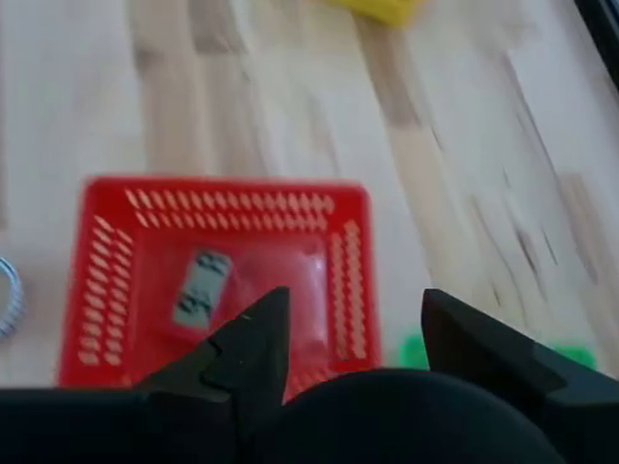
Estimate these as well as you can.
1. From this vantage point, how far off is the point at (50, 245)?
26.2 cm
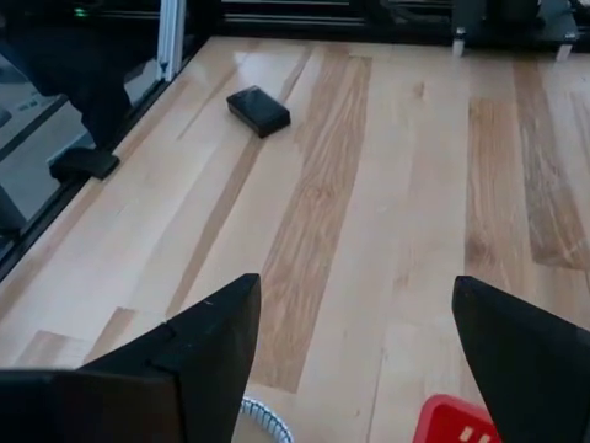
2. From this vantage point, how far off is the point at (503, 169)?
31.1 cm
